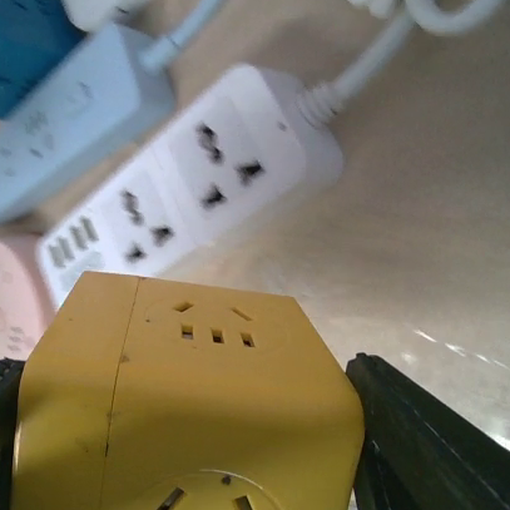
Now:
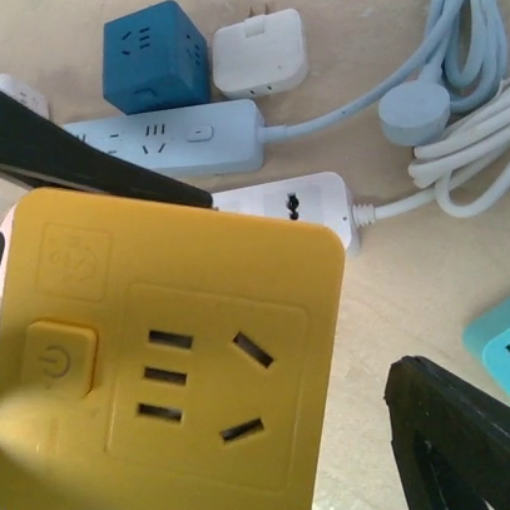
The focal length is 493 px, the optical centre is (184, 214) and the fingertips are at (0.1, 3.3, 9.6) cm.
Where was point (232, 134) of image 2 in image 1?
[109, 82]
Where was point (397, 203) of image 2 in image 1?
[363, 60]
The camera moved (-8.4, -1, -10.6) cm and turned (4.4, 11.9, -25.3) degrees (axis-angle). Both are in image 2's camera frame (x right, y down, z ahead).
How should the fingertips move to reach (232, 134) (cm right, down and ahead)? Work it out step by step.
In image 1: (109, 82)
Lens distortion: small
With the camera's turn undone = (109, 82) rotated by (-4.4, -11.9, 25.3) degrees = (64, 74)
Parallax in x = 64 − 232 = -168 px
Pixels from centre = 64 − 184 = -120 px
Depth = (focal length × move right − pixels from centre × move ahead) ÷ parallax = (493 × (-8.4) − (-120) × (-10.6)) ÷ (-168) = (-4141.2 − 1272) ÷ (-168) = -5413.2 ÷ (-168) = 32.2 cm
Right of the camera = (x − centre x) × depth ÷ focal length = (232 − 184) × 32.2 ÷ 493 = 3.1 cm
Down from the camera = (y − centre y) × depth ÷ focal length = (134 − 214) × 32.2 ÷ 493 = -5.2 cm
From the fingertips = (right, down, depth) − fingertips = (3.1, -5.2, 32.2) − (0.1, 3.3, 9.6) = (3.0, -8.5, 22.6) cm
Would closing now pinch that exact spot? no
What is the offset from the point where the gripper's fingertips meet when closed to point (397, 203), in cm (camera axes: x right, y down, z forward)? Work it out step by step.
In image 1: (363, 60)
Lens distortion: small
With the camera's turn undone = (363, 60) rotated by (-4.4, -11.9, 25.3) degrees = (291, 170)
Parallax in x = 291 − 397 = -106 px
Pixels from centre = 291 − 184 = 107 px
Depth = (focal length × move right − pixels from centre × move ahead) ÷ parallax = (493 × (-8.4) − 107 × (-10.6)) ÷ (-106) = (-4141.2 − (-1134.2)) ÷ (-106) = -3007 ÷ (-106) = 28.4 cm
Right of the camera = (x − centre x) × depth ÷ focal length = (397 − 184) × 28.4 ÷ 493 = 12.3 cm
Down from the camera = (y − centre y) × depth ÷ focal length = (203 − 214) × 28.4 ÷ 493 = -0.6 cm
From the fingertips = (right, down, depth) − fingertips = (12.3, -0.6, 28.4) − (0.1, 3.3, 9.6) = (12.2, -3.9, 18.8) cm
Would closing now pinch that exact spot? no
